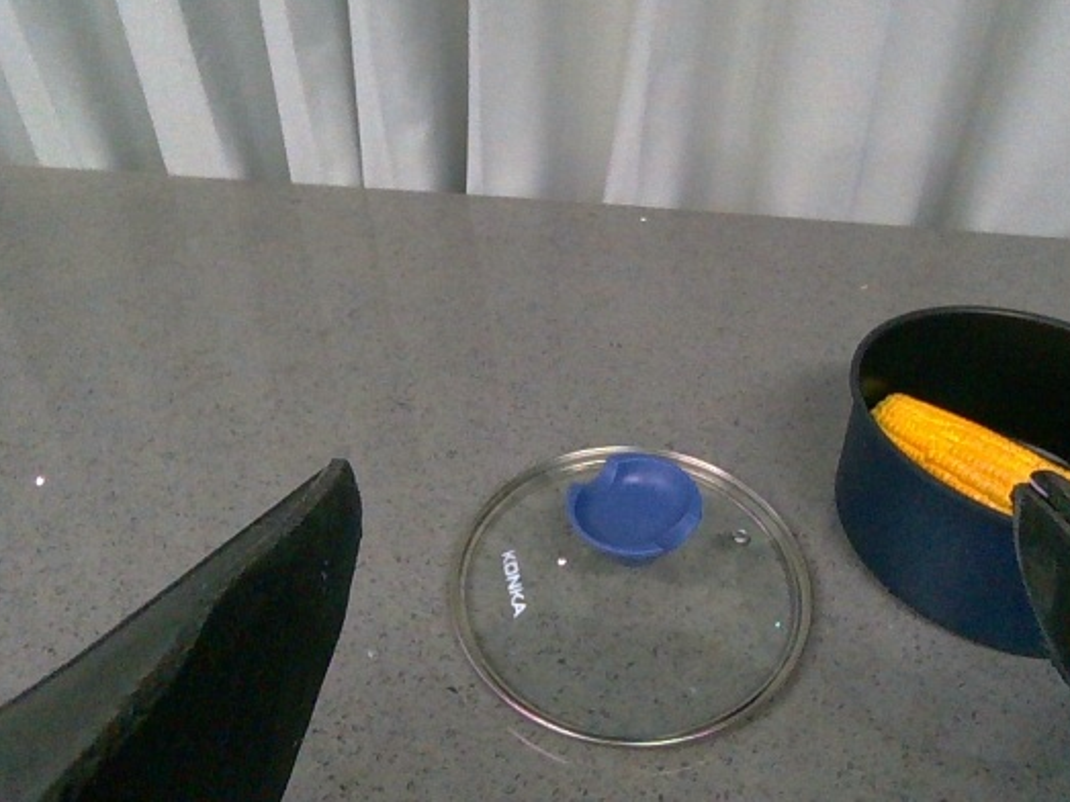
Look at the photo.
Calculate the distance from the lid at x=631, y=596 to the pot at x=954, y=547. 0.144 m
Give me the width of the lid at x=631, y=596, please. 0.167 m
